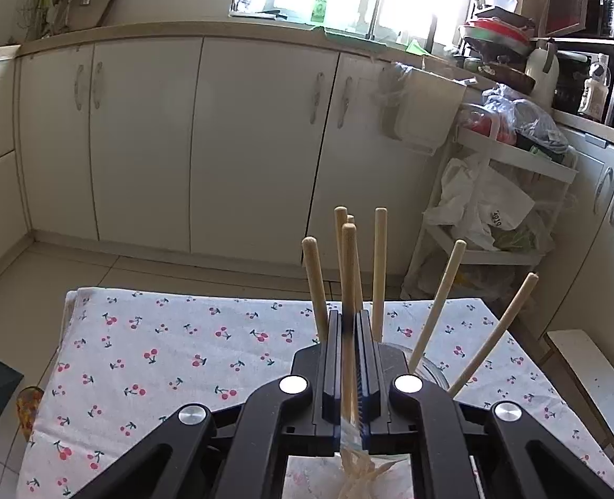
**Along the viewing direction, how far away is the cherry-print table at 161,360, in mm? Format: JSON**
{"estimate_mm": 266}

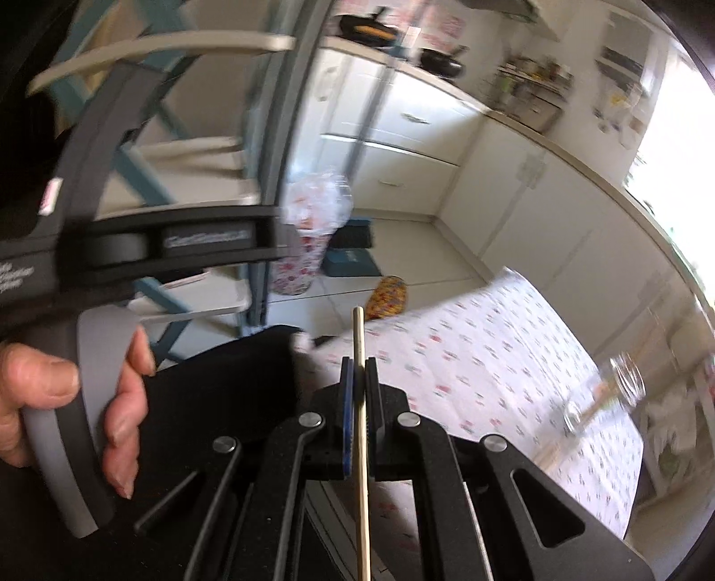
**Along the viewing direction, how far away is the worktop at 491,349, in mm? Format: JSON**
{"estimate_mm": 325}

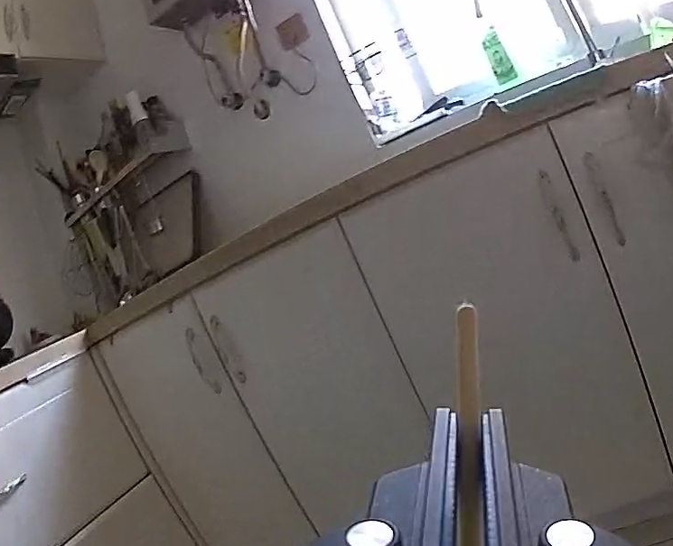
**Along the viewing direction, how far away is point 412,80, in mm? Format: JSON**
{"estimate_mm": 1460}

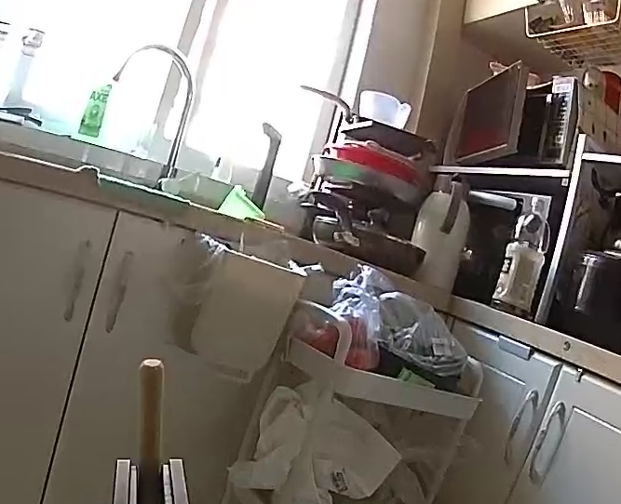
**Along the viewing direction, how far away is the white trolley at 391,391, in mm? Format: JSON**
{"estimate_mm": 912}

